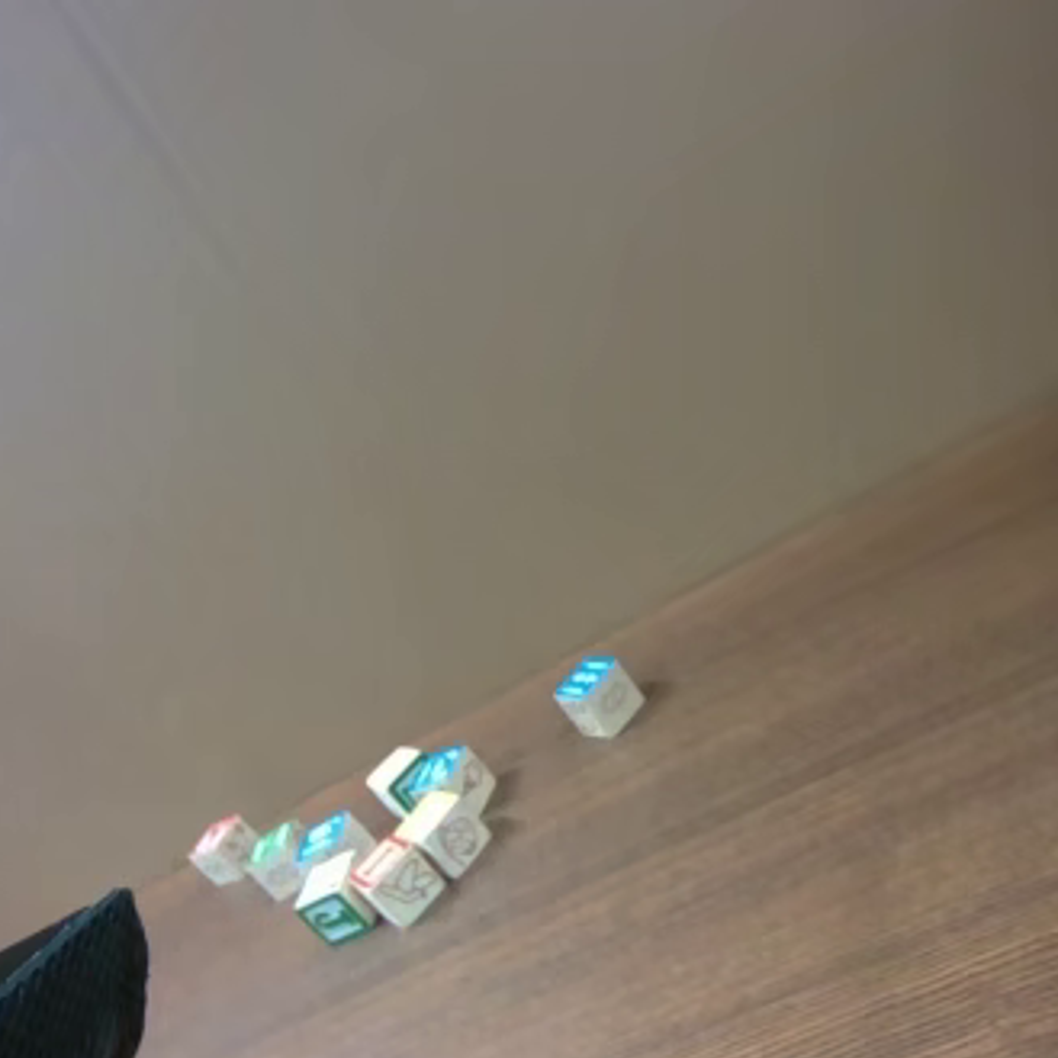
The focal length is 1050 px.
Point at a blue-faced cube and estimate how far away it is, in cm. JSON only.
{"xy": [332, 911], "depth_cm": 52.4}
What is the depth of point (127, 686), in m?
0.692
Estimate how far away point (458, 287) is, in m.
0.576
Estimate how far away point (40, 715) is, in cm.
70.4
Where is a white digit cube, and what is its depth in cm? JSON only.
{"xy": [220, 853], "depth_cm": 66.6}
